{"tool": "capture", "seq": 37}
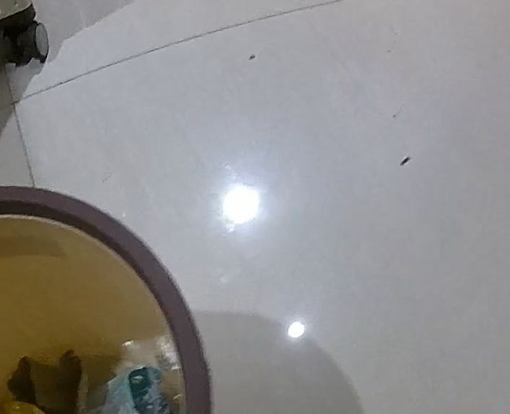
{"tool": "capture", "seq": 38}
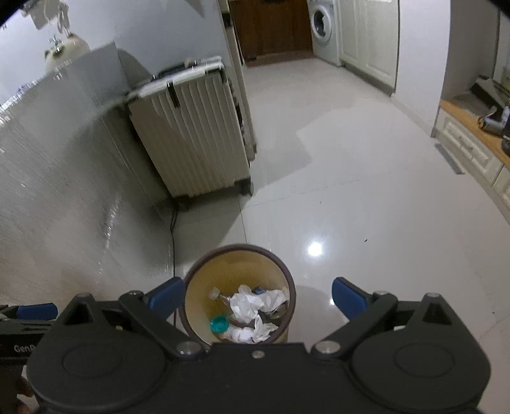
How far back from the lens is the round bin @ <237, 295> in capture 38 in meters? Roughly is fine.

0.55

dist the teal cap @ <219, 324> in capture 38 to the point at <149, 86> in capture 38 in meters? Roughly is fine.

0.75

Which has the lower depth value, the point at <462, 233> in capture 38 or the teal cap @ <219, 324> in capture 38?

teal cap @ <219, 324> in capture 38

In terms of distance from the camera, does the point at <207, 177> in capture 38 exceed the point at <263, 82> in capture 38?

No

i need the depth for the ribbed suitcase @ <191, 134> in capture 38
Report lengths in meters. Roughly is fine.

0.74

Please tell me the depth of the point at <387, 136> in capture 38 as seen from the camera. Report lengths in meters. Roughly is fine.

1.12

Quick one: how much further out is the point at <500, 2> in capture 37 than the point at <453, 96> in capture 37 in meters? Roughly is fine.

0.12

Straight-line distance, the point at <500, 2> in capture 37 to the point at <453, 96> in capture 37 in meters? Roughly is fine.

0.28

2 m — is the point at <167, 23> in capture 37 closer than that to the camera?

Yes

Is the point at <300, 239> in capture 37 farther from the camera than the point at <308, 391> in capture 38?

Yes

